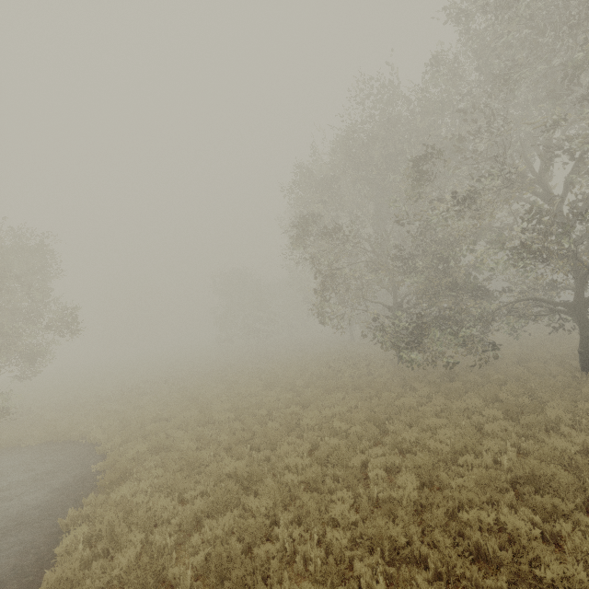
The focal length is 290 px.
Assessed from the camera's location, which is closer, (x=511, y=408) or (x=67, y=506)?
(x=67, y=506)

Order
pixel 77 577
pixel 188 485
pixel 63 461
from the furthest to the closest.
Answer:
pixel 63 461, pixel 188 485, pixel 77 577

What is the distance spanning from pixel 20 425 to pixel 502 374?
2478 cm

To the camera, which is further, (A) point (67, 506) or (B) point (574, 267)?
(B) point (574, 267)

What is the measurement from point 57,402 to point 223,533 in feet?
67.8

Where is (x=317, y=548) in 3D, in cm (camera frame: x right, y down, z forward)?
(42, 449, 521)

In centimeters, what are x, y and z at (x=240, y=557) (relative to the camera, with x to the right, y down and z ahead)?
(-90, 441, 494)

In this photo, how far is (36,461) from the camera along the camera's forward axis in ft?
38.4

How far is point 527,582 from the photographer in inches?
169

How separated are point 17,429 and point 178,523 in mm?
14437

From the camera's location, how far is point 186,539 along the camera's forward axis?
620 centimetres

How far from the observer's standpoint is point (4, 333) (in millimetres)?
15273

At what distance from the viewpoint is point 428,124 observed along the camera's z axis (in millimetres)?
15219

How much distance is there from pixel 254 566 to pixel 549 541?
5133mm

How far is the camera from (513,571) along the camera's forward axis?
15.2 ft

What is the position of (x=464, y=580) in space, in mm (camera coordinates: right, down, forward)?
(2635, 4435, 4570)

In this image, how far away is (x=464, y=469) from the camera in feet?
23.8

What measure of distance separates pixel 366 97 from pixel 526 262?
12088 mm

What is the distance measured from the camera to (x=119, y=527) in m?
6.50

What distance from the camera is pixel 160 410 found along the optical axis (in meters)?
16.0

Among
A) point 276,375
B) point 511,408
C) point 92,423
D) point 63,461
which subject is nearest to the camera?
point 511,408

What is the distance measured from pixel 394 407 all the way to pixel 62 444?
14.7 meters
